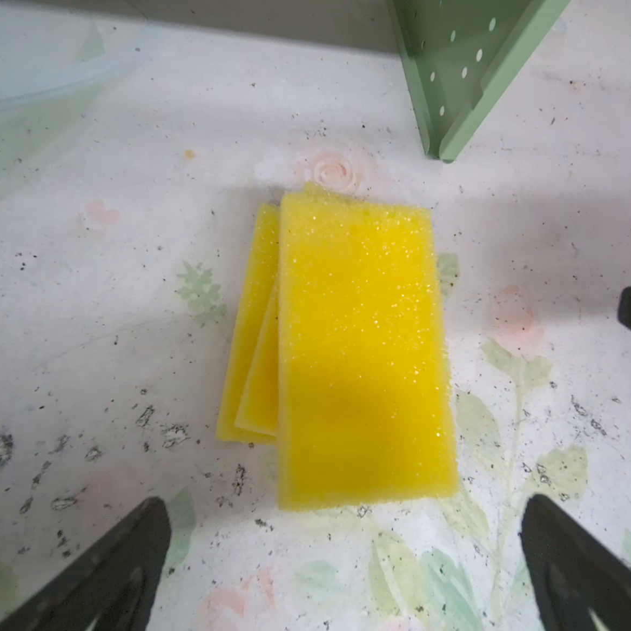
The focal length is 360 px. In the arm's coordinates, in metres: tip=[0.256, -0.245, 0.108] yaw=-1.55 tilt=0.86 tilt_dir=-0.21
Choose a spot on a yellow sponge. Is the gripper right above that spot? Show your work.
Yellow sponge: at (366, 428)
Where the gripper would land: (319, 509)
Offset right in the image ≈ 0.017 m
Offset up in the image ≈ 0.025 m
Image right, in the arm's axes = (cos(yaw), sin(yaw)) = (cos(-1.55), sin(-1.55)) = (0.021, -1.000)
Image up, in the arm's axes = (-sin(yaw), cos(yaw)) = (1.000, 0.021)
Move = offset right × image right + offset up × image up = 0.017 × (0.021, -1.000) + 0.025 × (1.000, 0.021) = (0.025, -0.016) m
New position = tip + move = (0.256, -0.245) + (0.025, -0.016) = (0.281, -0.261) m
Distance to move = √(0.025² + (-0.016)²) = 0.030 m
Lined up (within 0.02 m)? 0.030 ≥ 0.02, so no
